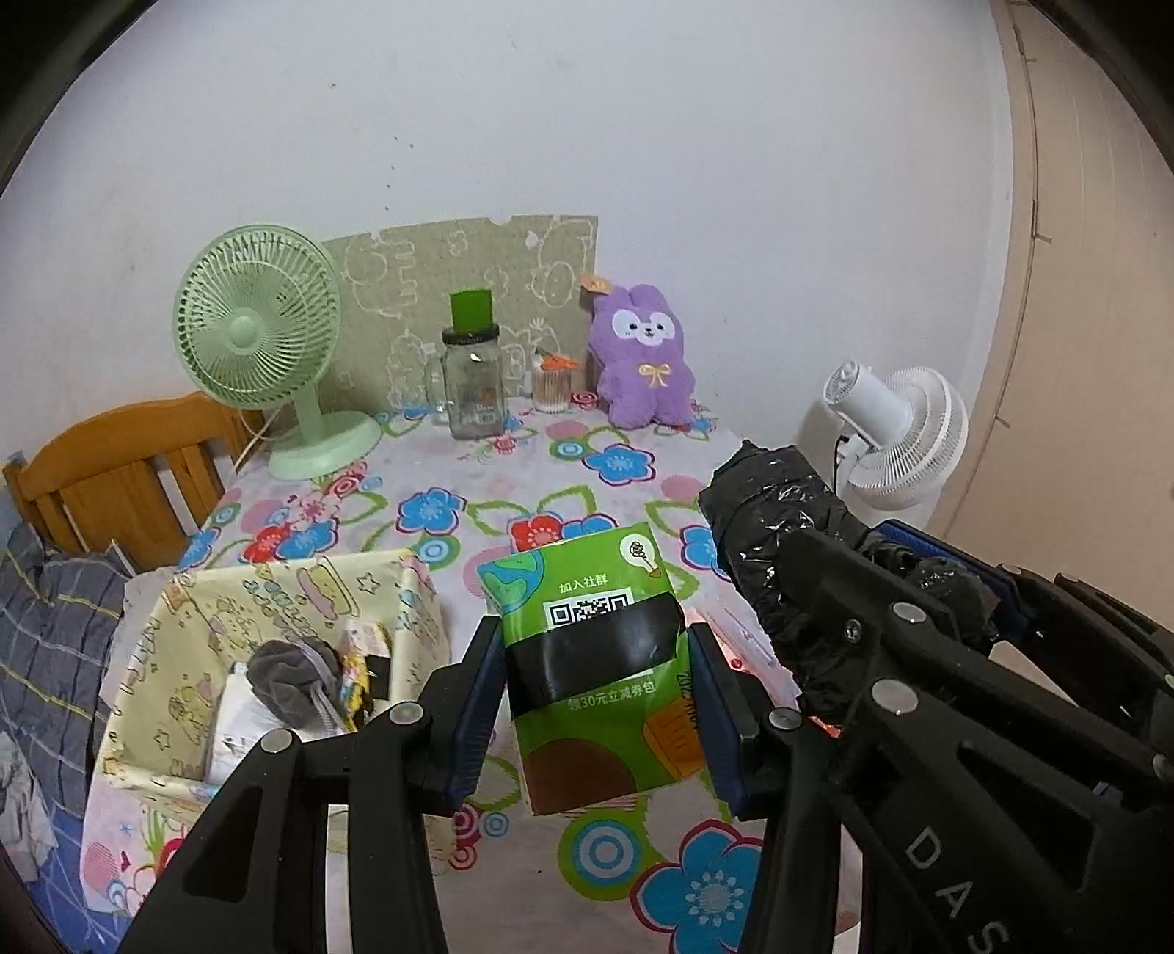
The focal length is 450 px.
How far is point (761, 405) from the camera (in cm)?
80.6
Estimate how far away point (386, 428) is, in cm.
60.0
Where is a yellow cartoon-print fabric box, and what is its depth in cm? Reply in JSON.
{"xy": [210, 621], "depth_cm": 23.2}
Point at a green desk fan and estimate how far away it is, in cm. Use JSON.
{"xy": [258, 306], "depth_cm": 32.6}
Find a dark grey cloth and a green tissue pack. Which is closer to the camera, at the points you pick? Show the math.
Dark grey cloth: at (283, 677), depth ≈ 19.6 cm
Green tissue pack: at (593, 740), depth ≈ 9.9 cm
Comparison: 9.9 < 19.6
Closer to the camera: green tissue pack
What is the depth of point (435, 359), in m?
0.631
